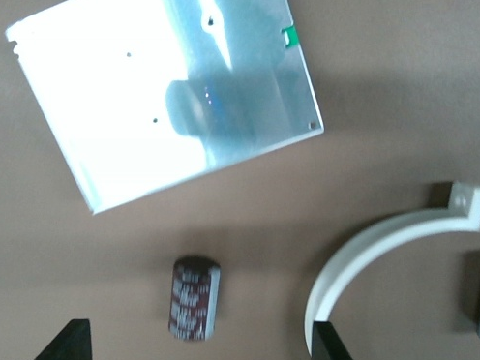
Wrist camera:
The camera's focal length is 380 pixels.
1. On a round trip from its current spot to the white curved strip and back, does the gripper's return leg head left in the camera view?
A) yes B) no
A
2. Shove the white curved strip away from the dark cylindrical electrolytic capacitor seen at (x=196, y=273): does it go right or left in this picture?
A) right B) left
A
